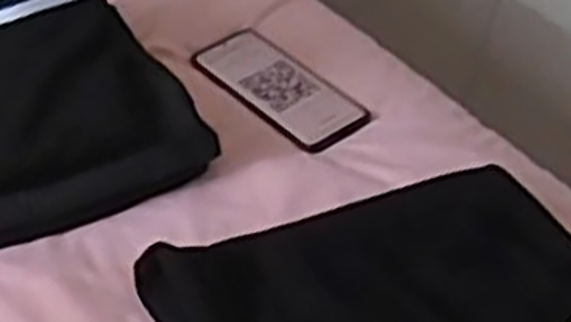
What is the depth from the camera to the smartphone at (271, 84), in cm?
97.1
